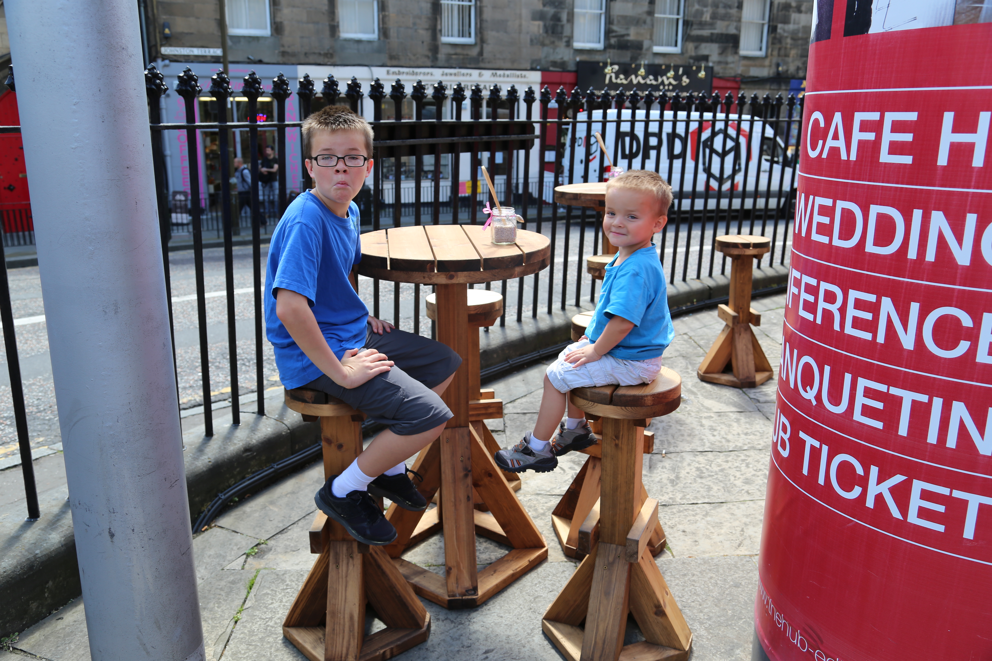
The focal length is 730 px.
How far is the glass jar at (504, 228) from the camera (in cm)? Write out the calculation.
Edges: (506, 207), (506, 244)
Physical size ≈ 14.6 cm
Apparent size = 244 - 207 = 37 px
Distance from the camera = focal length · physical size / apparent size = 730 · 14.6 / 37 = 288.1 cm
